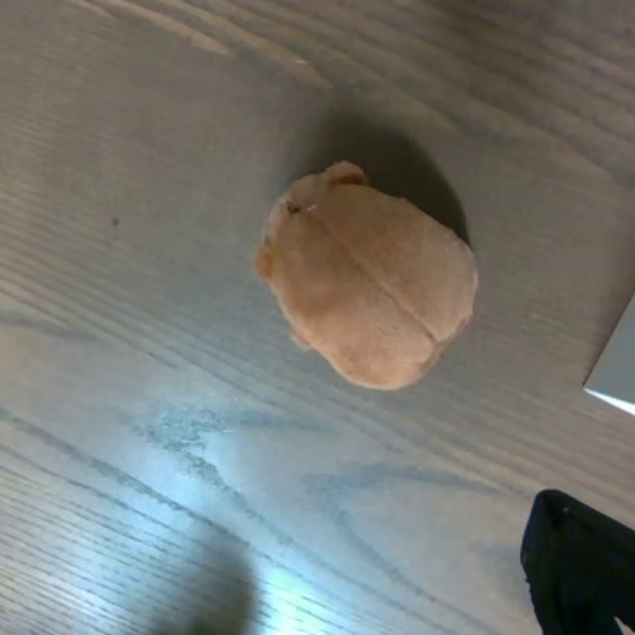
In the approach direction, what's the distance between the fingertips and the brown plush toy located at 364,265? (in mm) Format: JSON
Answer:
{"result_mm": 163}
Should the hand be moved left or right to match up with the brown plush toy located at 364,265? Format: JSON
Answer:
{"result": "right"}
